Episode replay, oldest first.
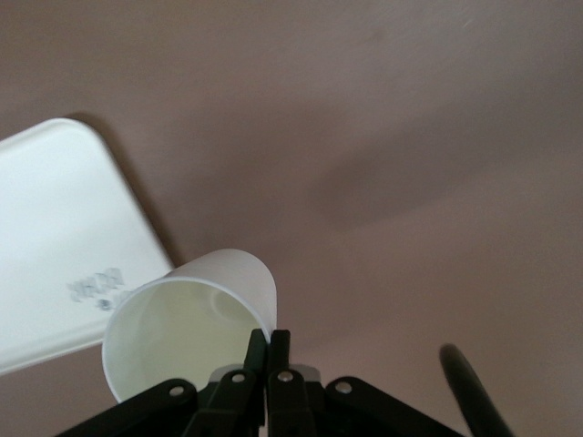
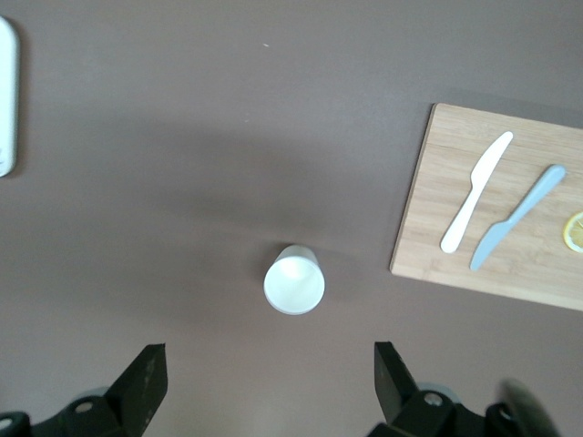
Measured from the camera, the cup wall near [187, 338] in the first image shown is 0.205 metres away.
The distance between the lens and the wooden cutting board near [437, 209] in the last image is 0.480 metres.
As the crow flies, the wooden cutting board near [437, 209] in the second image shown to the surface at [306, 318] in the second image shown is 0.249 metres.
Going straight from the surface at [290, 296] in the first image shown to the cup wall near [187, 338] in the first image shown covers 0.168 metres.
